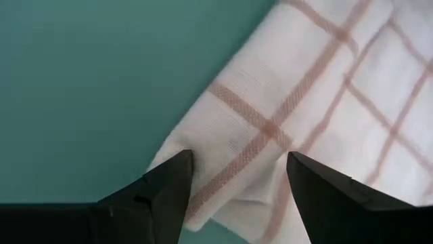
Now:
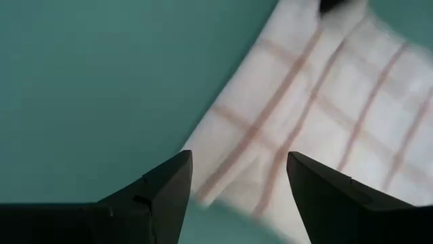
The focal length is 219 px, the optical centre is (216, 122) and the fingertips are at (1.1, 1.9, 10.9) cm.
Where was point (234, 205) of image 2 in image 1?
[236, 227]
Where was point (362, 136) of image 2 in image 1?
[402, 140]
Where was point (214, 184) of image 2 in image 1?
[212, 198]
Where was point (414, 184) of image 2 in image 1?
out of view
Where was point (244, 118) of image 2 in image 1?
[257, 106]
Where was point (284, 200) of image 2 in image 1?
[294, 226]
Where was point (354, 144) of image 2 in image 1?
[391, 150]
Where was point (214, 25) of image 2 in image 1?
out of view
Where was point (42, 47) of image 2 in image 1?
out of view
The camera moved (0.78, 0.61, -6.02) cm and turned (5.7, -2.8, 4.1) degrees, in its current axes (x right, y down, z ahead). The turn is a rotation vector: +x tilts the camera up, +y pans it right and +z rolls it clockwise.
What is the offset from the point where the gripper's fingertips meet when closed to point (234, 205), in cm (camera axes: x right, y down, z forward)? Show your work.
Match in image 1: (236, 227)
Lens distortion: small
Corrected for the turn = (236, 227) rotated by (-5.7, 2.8, -4.1) degrees = (257, 254)
Shift in y = 254 - 205 = 49 px
Pixels from centre = 254 - 122 = 132 px
Depth = (focal length · move down - pixels from centre · move ahead) / shift = (219 · 0.61 - 132 · (-6.02)) / 49 = (133.59 - (-794.64)) / 49 = 928.23 / 49 = 18.9 cm
Right of the camera = (x - centre x) · depth / focal length = (234 - 216) · 18.9 / 219 = 1.6 cm
Down from the camera = (y - centre y) · depth / focal length = (205 - 122) · 18.9 / 219 = 7.2 cm
Offset = (right, down, depth) - fingertips = (1.6, 7.2, 18.9) - (1.1, 1.9, 10.9) = (0.5, 5.3, 8.0) cm
Between the fingers? no
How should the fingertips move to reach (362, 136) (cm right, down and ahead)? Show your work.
Match in image 1: (402, 140)
Lens distortion: small
Corrected for the turn = (402, 140) rotated by (-5.7, 2.8, -4.1) degrees = (425, 149)
Shift in x = 425 - 362 = 63 px
Pixels from centre = 425 - 216 = 209 px
Depth = (focal length · move right - pixels from centre · move ahead) / shift = (219 · 0.78 - 209 · (-6.02)) / 63 = (170.82 - (-1258.18)) / 63 = 1429 / 63 = 22.7 cm
Right of the camera ≈ 15.3 cm
Down from the camera ≈ 1.4 cm
Offset = (right, down, depth) - fingertips = (15.3, 1.4, 22.7) - (1.1, 1.9, 10.9) = (14.2, -0.5, 11.8) cm
Between the fingers? no
